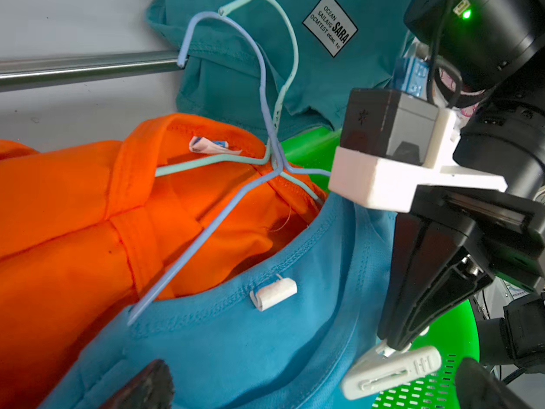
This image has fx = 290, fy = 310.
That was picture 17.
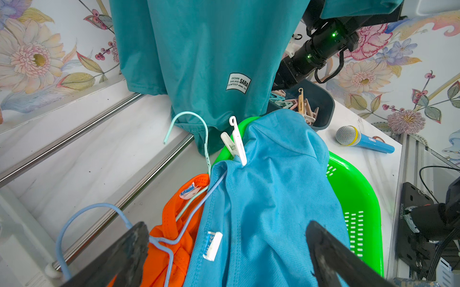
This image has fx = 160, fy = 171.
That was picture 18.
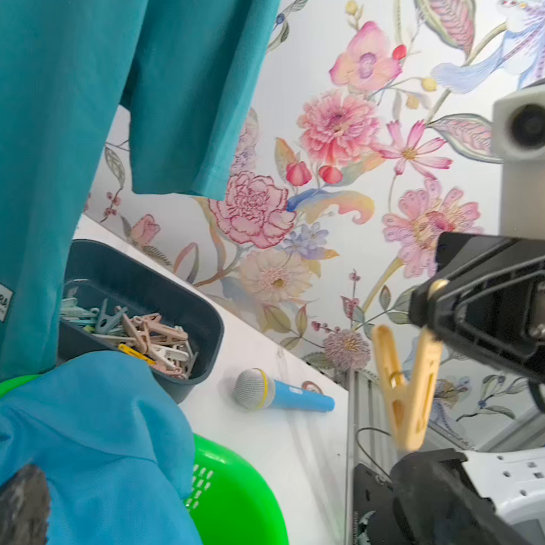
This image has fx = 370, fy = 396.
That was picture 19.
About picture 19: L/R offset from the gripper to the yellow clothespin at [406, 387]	8.2 cm to the right.
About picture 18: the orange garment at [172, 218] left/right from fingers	5.9 cm to the left.
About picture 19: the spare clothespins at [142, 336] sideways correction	11.8 cm to the left.
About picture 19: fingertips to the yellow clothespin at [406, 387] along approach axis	7.3 cm.
